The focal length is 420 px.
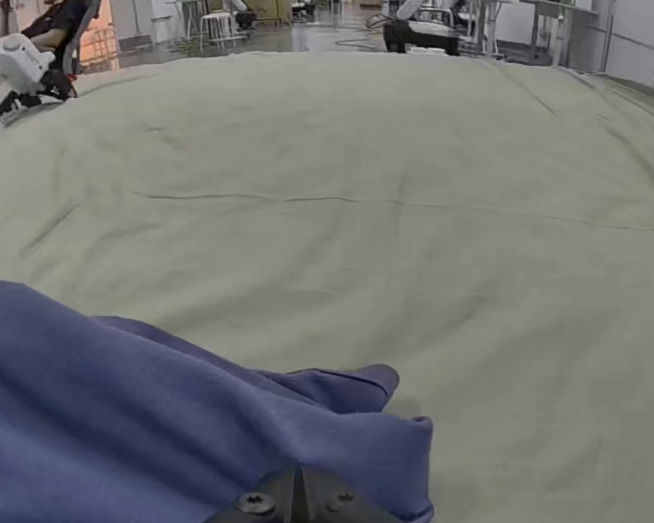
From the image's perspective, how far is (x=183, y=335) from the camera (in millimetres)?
181

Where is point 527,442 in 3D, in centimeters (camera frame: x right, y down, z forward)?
(7.5, 6.6, 13.7)

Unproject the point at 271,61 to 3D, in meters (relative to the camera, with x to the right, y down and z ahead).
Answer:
(-0.111, -0.414, 0.809)

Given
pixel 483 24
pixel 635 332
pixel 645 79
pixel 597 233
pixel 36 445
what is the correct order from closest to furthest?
pixel 36 445, pixel 635 332, pixel 597 233, pixel 645 79, pixel 483 24

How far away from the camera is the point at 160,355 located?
0.11m

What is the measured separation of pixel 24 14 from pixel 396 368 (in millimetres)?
8134

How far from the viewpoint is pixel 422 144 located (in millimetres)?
381

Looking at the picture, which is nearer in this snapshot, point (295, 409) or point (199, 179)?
point (295, 409)

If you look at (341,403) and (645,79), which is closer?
(341,403)

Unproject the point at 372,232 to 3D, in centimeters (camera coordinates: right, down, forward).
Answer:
(2.7, -1.7, 25.2)

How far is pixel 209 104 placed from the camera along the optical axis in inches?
20.77

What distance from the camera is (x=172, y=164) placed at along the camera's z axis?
0.35m

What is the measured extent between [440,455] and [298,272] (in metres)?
0.12

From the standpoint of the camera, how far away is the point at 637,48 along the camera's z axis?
2130mm

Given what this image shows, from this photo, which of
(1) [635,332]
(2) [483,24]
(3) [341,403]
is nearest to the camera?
(3) [341,403]

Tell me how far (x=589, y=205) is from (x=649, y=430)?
0.674ft

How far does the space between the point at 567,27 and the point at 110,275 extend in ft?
14.33

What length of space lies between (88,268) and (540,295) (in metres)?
0.26

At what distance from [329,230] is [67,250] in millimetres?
171

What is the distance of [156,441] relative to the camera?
0.10 metres

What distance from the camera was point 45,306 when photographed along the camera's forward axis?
0.374 feet

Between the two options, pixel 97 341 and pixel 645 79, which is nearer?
pixel 97 341

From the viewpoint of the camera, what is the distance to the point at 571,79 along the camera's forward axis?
76.7 cm
